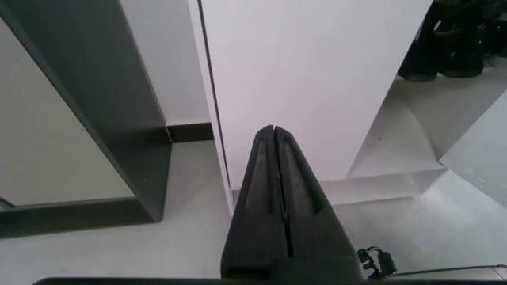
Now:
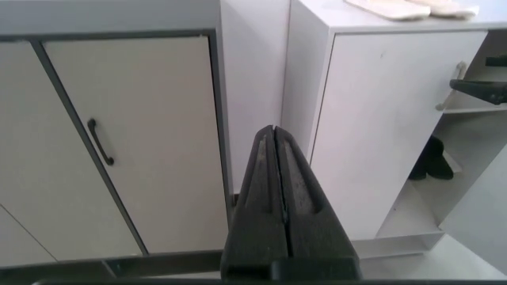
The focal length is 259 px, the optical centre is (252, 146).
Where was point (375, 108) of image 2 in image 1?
out of view
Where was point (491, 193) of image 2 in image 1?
out of view
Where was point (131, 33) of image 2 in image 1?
out of view
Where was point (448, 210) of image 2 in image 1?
[456, 135]
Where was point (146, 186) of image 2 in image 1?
out of view
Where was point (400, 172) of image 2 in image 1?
[384, 57]
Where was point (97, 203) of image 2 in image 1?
out of view
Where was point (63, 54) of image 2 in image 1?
out of view
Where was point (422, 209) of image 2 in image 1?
[417, 138]
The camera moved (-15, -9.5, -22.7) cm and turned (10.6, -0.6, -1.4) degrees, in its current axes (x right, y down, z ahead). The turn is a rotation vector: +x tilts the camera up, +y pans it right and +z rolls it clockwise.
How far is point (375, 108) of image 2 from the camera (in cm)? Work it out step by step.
In image 1: out of view, so can't triangulate
Estimated depth ≈ 41.8 cm
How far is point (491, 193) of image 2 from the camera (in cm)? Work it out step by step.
In image 1: out of view, so can't triangulate
Estimated depth ≈ 56.7 cm
